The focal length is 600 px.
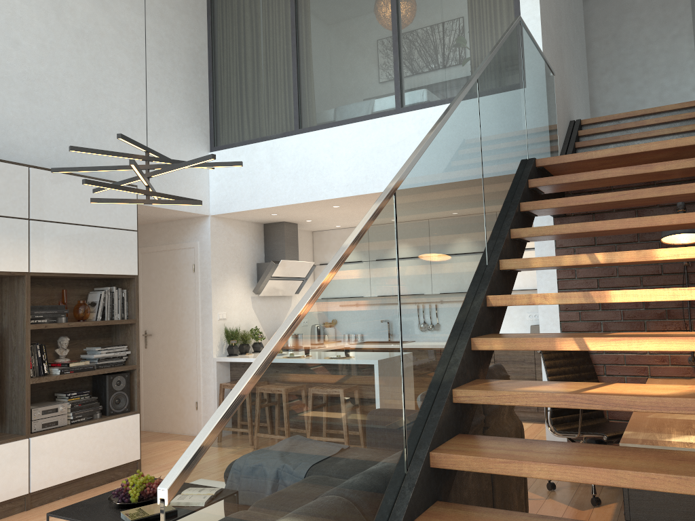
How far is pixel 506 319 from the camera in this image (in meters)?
7.36

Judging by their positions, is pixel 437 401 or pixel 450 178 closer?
pixel 437 401

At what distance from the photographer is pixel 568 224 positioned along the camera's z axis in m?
3.05

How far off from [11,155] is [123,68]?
1.51 meters

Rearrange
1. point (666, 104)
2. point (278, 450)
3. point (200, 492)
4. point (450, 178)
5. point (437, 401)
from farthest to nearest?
point (666, 104) > point (450, 178) > point (437, 401) > point (278, 450) > point (200, 492)

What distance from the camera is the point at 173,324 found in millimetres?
6805

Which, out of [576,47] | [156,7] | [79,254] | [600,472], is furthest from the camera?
[576,47]

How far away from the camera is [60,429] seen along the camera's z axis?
4.53m

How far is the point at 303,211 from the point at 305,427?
5186 millimetres

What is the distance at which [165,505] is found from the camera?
107 centimetres

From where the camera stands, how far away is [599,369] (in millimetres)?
4605

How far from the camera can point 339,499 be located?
5.23 ft

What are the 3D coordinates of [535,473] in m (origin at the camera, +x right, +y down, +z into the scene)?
(0.58, 0.66, 1.86)

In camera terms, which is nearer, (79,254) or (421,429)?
(421,429)

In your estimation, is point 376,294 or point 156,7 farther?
point 156,7

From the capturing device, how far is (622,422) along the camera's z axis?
4510 millimetres

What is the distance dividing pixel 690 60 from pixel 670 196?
617 centimetres

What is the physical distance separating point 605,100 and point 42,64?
713 centimetres

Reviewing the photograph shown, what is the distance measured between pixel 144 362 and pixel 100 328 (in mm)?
1847

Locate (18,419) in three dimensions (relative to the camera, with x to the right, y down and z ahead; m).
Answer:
(-2.37, 1.15, 4.34)

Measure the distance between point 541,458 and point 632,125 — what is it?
4.48 metres

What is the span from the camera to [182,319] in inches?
265

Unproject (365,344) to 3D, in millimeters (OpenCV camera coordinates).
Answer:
(53, 248, 1779)
